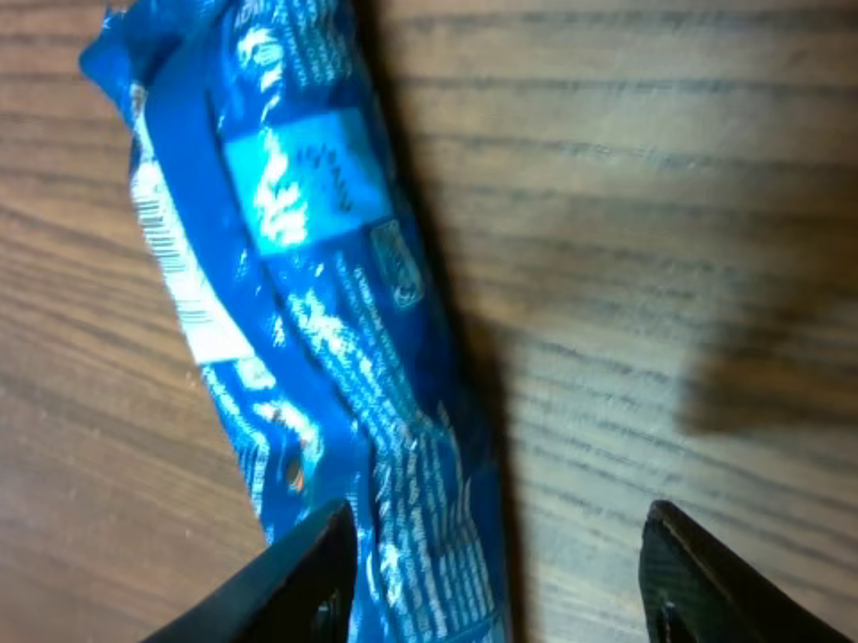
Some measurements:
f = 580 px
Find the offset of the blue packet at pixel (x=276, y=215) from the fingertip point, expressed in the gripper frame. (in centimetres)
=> 3.5 centimetres left / 4.8 centimetres up / 1.8 centimetres forward.
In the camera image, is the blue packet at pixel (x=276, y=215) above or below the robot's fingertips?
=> Above.
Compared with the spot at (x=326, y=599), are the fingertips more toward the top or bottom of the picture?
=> Top.
